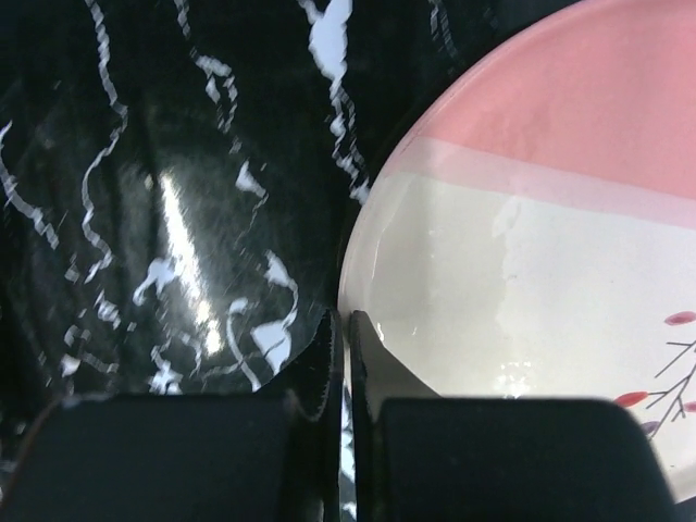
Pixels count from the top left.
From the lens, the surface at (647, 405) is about 17.9 cm away.
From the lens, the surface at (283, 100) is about 13.4 cm away.
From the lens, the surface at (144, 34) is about 12.5 cm away.
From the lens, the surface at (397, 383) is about 8.3 cm away.
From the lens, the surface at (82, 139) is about 13.5 cm away.
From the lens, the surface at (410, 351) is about 16.2 cm away.
